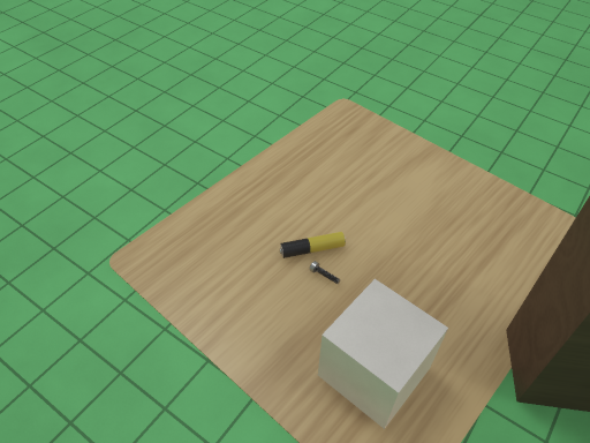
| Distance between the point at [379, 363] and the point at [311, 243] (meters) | 0.115 meters |
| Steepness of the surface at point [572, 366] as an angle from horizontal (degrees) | 90° |
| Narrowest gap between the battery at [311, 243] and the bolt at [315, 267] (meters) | 0.009 meters |
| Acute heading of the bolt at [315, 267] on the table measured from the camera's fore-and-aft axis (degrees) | 54° |
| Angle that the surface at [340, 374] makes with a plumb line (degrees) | 0° |
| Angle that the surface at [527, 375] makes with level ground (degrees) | 90° |
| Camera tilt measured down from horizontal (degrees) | 48° |
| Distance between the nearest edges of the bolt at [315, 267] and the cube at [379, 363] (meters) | 0.031 meters |
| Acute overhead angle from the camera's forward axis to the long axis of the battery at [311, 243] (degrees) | 74° |
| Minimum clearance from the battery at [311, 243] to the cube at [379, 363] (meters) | 0.058 meters |
